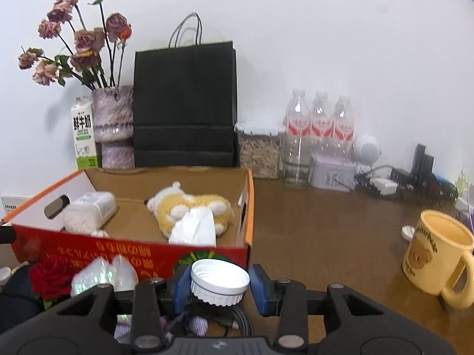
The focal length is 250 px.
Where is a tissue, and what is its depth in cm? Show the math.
Position in the image: (195, 226)
Endpoints: (173, 226), (214, 227)
Apparent span = sqrt((214 - 173)^2 + (227 - 226)^2) = 41 px
Physical span: about 5.0 cm
Distance = focal length * physical span / apparent span = 250 * 5.0 / 41 = 30.5 cm
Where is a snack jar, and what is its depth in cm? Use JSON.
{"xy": [259, 149], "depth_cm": 54.8}
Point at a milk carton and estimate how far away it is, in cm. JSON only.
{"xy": [83, 138], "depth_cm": 61.3}
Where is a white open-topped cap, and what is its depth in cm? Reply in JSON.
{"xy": [220, 280], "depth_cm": 13.0}
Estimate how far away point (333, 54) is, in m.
0.498
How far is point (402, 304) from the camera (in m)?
0.211
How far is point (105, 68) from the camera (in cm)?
54.0
